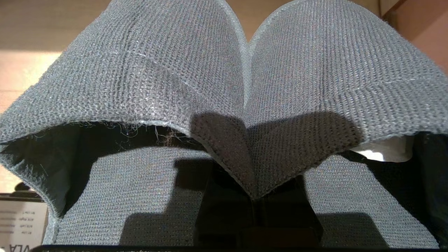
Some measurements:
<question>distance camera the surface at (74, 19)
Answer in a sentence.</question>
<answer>Judging by eye, the surface at (74, 19) is 651 millimeters from the camera.</answer>
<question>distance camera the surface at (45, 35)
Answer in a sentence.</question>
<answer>Judging by eye, the surface at (45, 35) is 645 millimeters from the camera.</answer>
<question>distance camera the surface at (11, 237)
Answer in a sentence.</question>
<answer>Judging by eye, the surface at (11, 237) is 339 millimeters from the camera.</answer>
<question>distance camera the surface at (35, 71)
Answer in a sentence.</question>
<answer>Judging by eye, the surface at (35, 71) is 630 millimeters from the camera.</answer>
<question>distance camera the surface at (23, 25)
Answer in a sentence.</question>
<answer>Judging by eye, the surface at (23, 25) is 649 millimeters from the camera.</answer>
